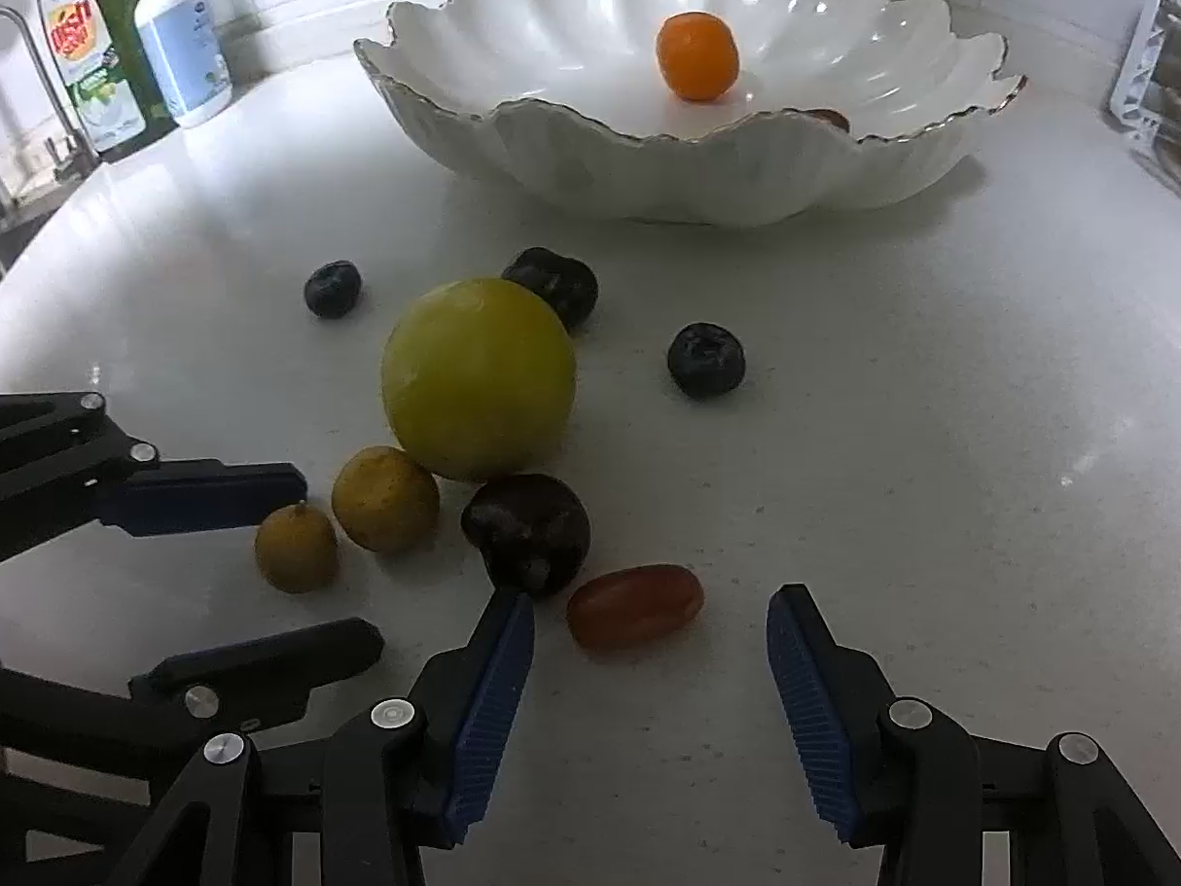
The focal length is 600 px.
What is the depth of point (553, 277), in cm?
16.7
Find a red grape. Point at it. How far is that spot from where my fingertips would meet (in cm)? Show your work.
Where the fingertips would meet: at (654, 602), depth ≈ 12.9 cm
Red grape: at (637, 606), depth ≈ 12.2 cm
Ahead = object depth − fingertip depth = 12.2 − 12.9 = -0.7 cm
Right of the fingertips ≈ -0.4 cm
Down from the fingertips ≈ -0.1 cm
Straight-line distance = √(ahead² + right² + down²) = √((-0.7)² + (-0.4)² + (-0.1)²) = 0.8 cm
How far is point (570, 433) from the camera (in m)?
0.16
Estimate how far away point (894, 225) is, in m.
0.22
